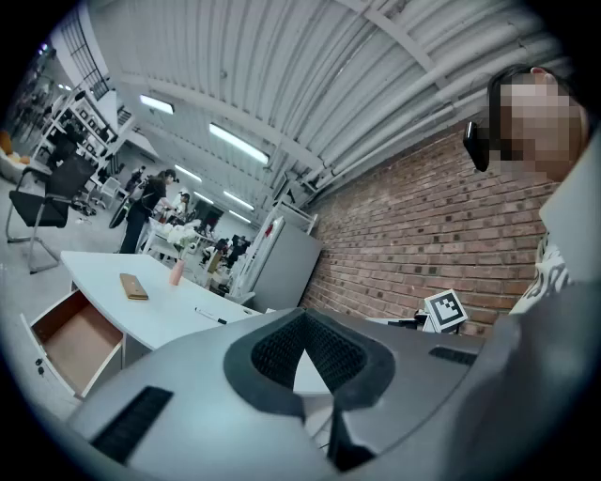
[request] How far is the marker at pixel [211, 316] from me, looking through this camera? Report lengths in cm. Don't guess: give null if it isn't shown.
[reply] About 51 cm.
[request] If I'm looking through this camera, how far away is pixel [423, 205]? Report lengths in cm.
[reply] I'd say 76 cm.
